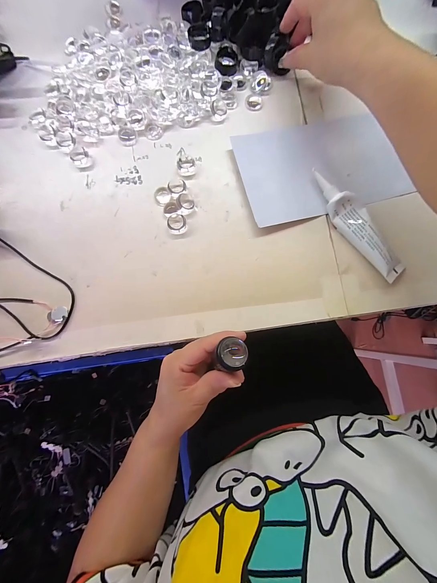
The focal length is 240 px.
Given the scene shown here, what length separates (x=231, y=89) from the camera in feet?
0.976

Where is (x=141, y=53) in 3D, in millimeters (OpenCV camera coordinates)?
(-93, -286, 292)

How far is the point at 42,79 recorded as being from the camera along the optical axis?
0.994 feet

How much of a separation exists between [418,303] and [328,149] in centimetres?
20.8

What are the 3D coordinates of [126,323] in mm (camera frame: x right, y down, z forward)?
(-98, 34, 259)

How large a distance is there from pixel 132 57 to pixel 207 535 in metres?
0.507

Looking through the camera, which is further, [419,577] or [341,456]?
[341,456]

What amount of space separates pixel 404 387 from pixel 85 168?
1146mm

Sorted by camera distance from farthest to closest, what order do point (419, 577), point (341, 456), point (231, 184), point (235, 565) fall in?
1. point (231, 184)
2. point (341, 456)
3. point (235, 565)
4. point (419, 577)

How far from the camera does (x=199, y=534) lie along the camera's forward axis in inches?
8.34

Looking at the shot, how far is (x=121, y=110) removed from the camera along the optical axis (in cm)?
28.4

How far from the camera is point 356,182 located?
0.964 feet

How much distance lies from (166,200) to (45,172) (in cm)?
14.5

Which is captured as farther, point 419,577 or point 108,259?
point 108,259

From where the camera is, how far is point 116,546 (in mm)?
253

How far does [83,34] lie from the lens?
0.300 meters

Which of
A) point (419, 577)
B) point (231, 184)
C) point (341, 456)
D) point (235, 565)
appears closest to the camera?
point (419, 577)

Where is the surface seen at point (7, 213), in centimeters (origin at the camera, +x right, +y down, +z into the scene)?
(-23.7, -8.7, 27.2)

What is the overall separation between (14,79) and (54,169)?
132 millimetres

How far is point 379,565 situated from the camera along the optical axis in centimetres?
16.9

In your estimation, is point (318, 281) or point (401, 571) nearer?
point (401, 571)

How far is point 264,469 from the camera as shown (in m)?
0.259

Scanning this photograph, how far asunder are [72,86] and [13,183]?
134mm
